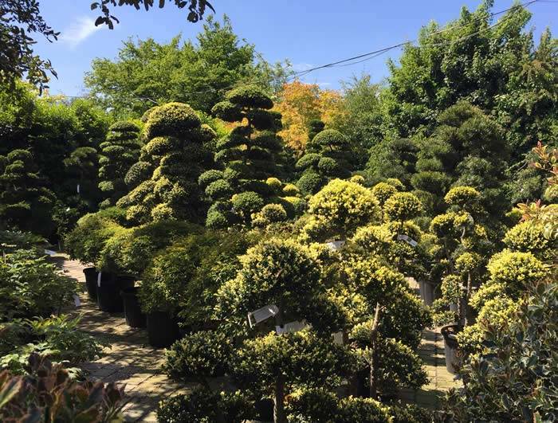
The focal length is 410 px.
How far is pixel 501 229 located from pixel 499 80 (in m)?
7.34

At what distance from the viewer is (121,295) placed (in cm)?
629

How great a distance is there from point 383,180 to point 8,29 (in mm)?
8064

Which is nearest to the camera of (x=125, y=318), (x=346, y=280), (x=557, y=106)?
(x=346, y=280)

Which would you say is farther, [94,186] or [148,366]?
[94,186]

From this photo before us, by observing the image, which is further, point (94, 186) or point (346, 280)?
point (94, 186)

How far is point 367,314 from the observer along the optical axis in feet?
13.4

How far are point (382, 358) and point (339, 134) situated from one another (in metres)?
6.57

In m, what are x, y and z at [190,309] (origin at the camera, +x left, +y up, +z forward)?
(0.92, -1.02, 4.25)

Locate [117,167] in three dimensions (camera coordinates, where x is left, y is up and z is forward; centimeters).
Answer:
(426, 116, 1083)

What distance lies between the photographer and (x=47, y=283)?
12.6 feet

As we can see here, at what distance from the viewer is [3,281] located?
3.63m

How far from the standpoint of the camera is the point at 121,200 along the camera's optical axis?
28.4ft

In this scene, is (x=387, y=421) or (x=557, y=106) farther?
(x=557, y=106)

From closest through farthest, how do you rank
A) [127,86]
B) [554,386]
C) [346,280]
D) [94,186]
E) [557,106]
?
[554,386] < [346,280] < [557,106] < [94,186] < [127,86]

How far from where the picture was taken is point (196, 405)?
2801 mm

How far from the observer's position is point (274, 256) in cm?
272

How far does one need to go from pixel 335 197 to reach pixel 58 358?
2.54m

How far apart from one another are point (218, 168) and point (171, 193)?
1361 mm

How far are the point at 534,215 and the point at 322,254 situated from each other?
6.76ft

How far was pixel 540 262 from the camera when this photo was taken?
145 inches

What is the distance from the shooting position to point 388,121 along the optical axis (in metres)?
14.8

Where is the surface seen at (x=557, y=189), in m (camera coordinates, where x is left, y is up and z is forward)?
(-2.43, 0.19, 3.57)
